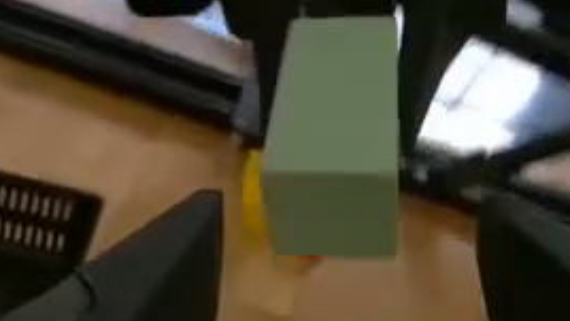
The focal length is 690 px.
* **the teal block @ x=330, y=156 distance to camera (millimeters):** 134
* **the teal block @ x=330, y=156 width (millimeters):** 26
